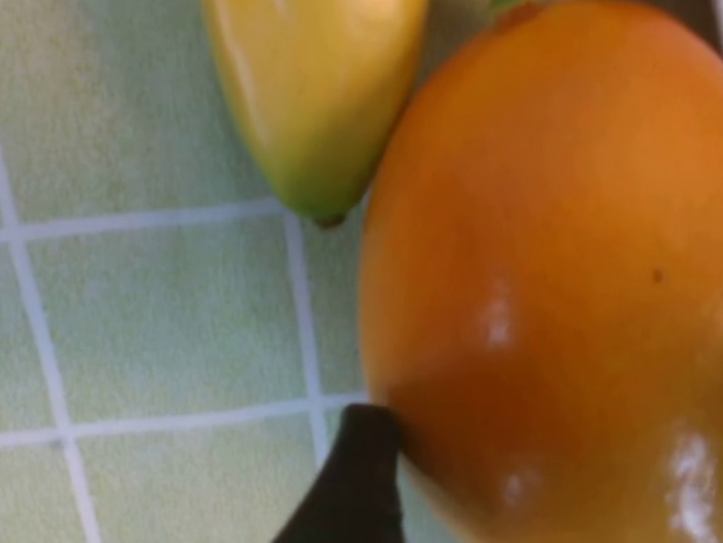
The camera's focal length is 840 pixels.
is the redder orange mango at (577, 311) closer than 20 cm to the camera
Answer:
Yes
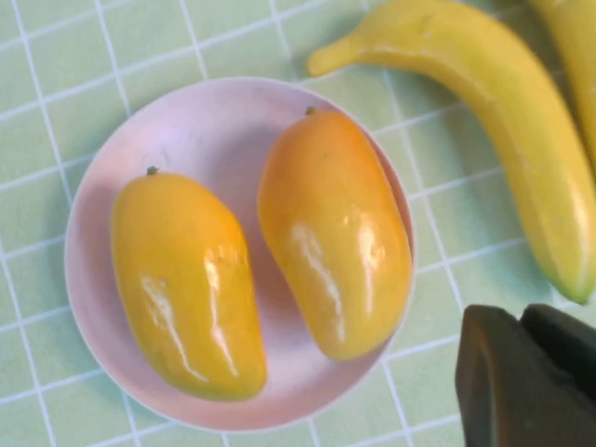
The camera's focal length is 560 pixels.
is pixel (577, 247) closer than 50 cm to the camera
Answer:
Yes
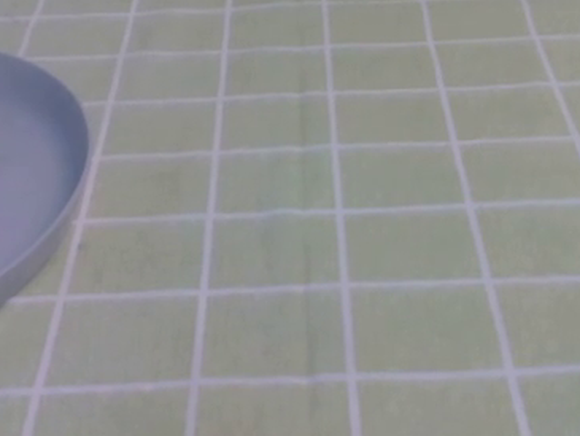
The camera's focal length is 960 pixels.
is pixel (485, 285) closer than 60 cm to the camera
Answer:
Yes
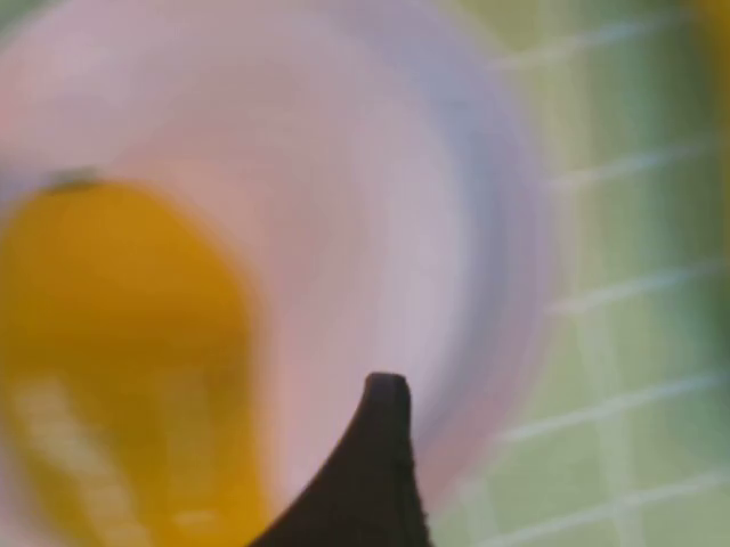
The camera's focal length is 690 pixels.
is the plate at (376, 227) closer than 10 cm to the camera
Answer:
No
